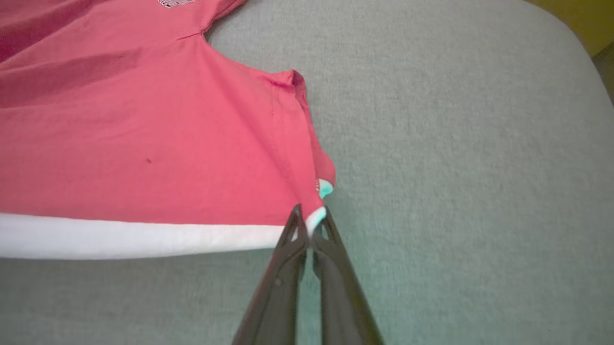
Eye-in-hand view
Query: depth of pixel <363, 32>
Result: Approximately 233 millimeters.
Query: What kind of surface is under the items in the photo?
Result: A plain grey-green surface
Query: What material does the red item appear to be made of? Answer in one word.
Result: Fabric
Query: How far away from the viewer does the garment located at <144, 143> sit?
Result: Approximately 177 millimeters.
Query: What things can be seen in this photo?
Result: A red garment with a white band along its edge, a dark two-fingered gripper and a grey-green surface are in view.
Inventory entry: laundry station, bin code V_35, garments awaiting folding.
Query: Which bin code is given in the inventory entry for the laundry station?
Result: The bin code given for the laundry station is V_35.
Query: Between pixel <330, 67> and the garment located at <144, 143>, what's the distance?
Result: Approximately 168 millimeters.
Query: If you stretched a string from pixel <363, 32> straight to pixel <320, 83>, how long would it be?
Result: Approximately 83 millimeters.
